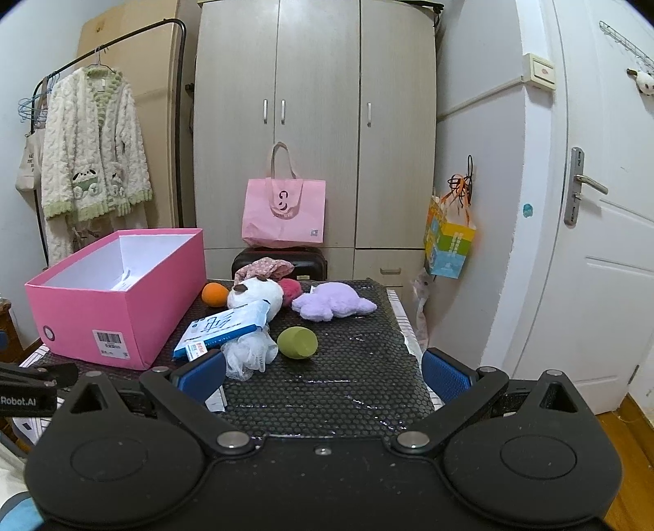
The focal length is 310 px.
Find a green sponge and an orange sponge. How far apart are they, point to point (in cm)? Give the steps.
Green sponge: pixel (297, 342), depth ≈ 35.5 cm
Orange sponge: pixel (215, 293), depth ≈ 47.2 cm
Difference across the image ≈ 15.3 cm
Depth difference = 47.2 - 35.5 = 11.7 cm
Straight-line distance = √(difference across the image² + depth difference²) = √(15.3² + 11.7²) = 19.3 cm
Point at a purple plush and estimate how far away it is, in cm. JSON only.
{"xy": [333, 304], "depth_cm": 45.0}
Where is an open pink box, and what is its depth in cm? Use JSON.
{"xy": [115, 311], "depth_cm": 28.4}
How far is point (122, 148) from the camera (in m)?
1.026
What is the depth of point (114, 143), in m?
0.974
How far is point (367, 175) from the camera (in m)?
1.219
